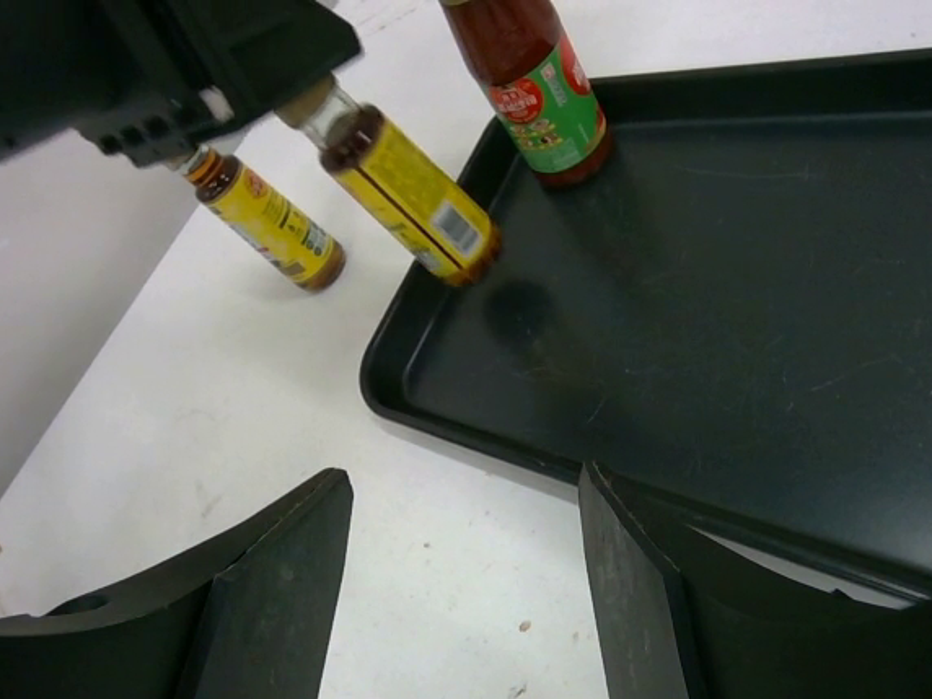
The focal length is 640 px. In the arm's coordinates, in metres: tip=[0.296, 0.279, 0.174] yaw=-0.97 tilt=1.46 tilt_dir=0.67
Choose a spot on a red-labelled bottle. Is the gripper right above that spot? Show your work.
Red-labelled bottle: at (512, 41)
Where the gripper would land: (655, 617)
Offset right in the picture ≈ 0.001 m
Offset up in the picture ≈ 0.248 m
Picture right, in the arm's axes = (cos(yaw), sin(yaw)) = (cos(-0.97), sin(-0.97)) = (0.565, -0.825)
Picture up, in the arm's axes = (-sin(yaw), cos(yaw)) = (0.825, 0.565)
Move = offset right × picture right + offset up × picture up = 0.001 × (0.565, -0.825) + 0.248 × (0.825, 0.565) = (0.205, 0.139) m
Goal = tip + move = (0.296, 0.279) + (0.205, 0.139) = (0.501, 0.418) m
Length of the move = √(0.205² + 0.139²) = 0.248 m
Lined up (within 0.02 m)? 0.248 ≥ 0.02, so no
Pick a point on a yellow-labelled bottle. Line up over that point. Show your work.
Yellow-labelled bottle: at (248, 204)
Where the gripper would land: (655, 617)
Offset right in the picture ≈ -0.195 m
Offset up in the picture ≈ 0.259 m
Picture right, in the arm's axes = (cos(yaw), sin(yaw)) = (cos(-0.97), sin(-0.97)) = (0.565, -0.825)
Picture up, in the arm's axes = (-sin(yaw), cos(yaw)) = (0.825, 0.565)
Move = offset right × picture right + offset up × picture up = -0.195 × (0.565, -0.825) + 0.259 × (0.825, 0.565) = (0.104, 0.307) m
Goal = tip + move = (0.296, 0.279) + (0.104, 0.307) = (0.400, 0.586) m
Length of the move = √(0.104² + 0.307²) = 0.324 m
Already lined up (within 0.02 m)? 0.324 ≥ 0.02, so no
